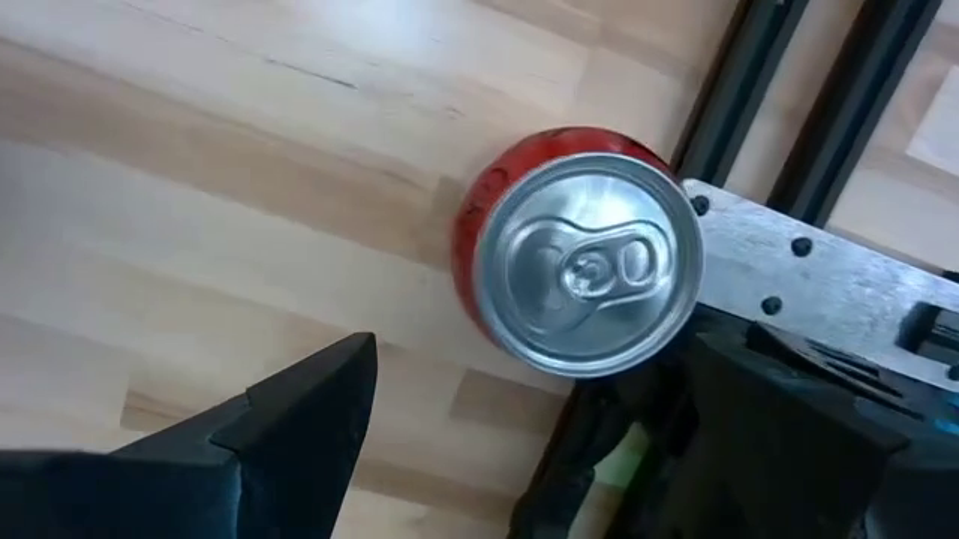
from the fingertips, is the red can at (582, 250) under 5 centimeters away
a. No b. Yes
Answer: b. Yes
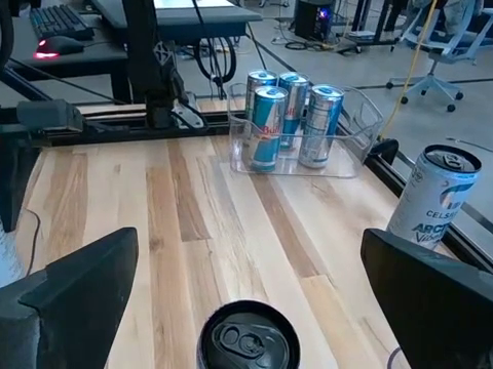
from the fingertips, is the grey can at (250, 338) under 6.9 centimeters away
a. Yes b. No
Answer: b. No
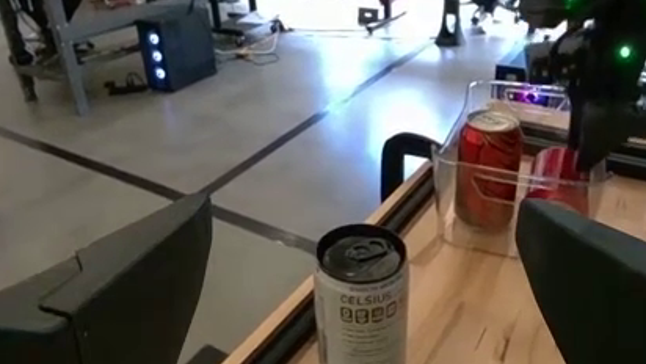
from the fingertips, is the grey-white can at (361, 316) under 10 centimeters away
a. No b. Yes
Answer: a. No
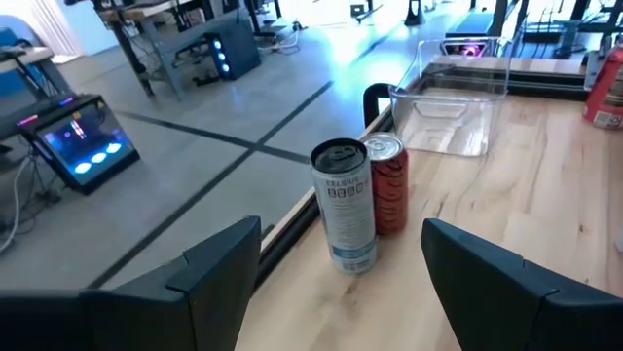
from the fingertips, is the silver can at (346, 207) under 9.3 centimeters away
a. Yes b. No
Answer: b. No
